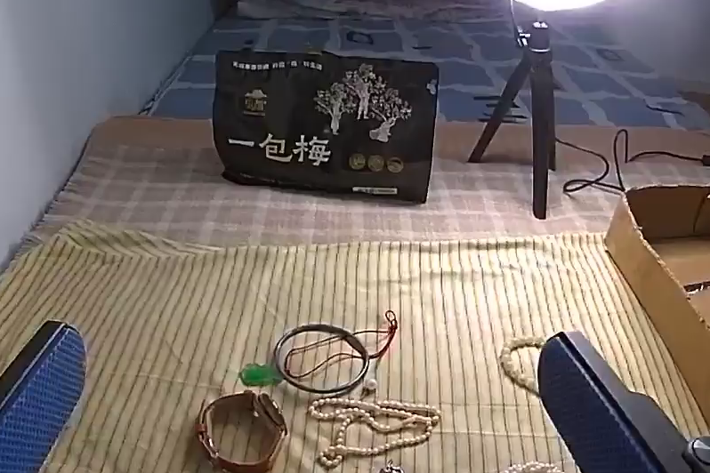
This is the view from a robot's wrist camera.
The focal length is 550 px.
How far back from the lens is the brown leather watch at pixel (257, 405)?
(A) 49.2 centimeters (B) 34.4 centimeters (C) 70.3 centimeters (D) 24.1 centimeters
(B)
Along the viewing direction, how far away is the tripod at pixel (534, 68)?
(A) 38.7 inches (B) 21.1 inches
(B)
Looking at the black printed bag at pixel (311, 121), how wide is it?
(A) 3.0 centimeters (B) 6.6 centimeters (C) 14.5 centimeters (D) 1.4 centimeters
(C)
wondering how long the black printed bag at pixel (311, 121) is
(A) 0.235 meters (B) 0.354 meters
(A)
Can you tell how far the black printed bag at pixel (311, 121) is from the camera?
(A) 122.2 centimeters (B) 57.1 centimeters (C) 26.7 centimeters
(B)
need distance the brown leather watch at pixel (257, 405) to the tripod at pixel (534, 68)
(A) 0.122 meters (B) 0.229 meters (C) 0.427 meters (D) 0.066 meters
(C)
